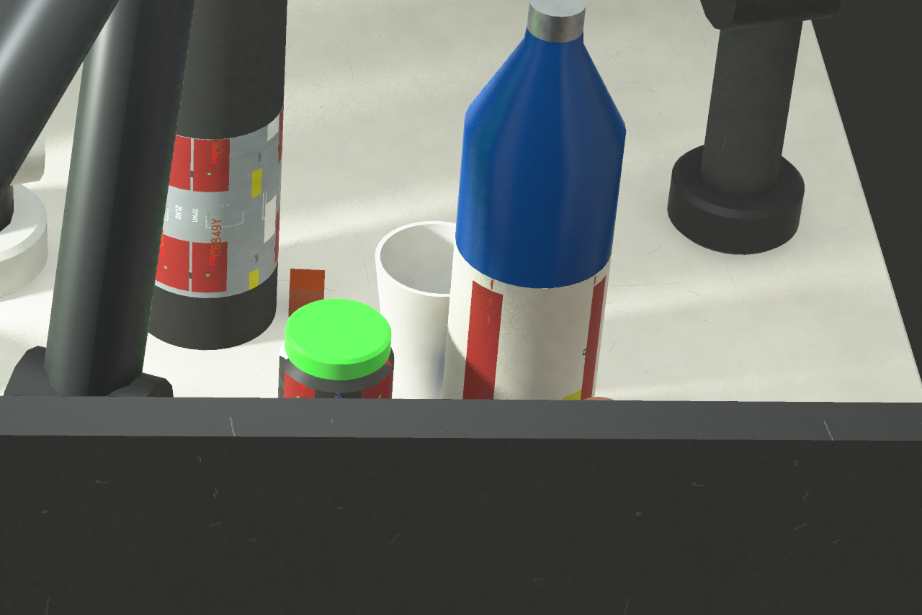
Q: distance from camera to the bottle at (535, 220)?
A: around 160 centimetres
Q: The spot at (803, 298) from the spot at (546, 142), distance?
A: around 37 centimetres
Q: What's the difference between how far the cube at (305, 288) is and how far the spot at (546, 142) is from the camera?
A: around 26 centimetres
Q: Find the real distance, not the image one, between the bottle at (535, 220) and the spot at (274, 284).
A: around 28 centimetres
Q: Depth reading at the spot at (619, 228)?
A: around 194 centimetres
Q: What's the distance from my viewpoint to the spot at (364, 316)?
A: around 168 centimetres
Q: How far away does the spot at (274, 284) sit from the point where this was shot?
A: around 182 centimetres
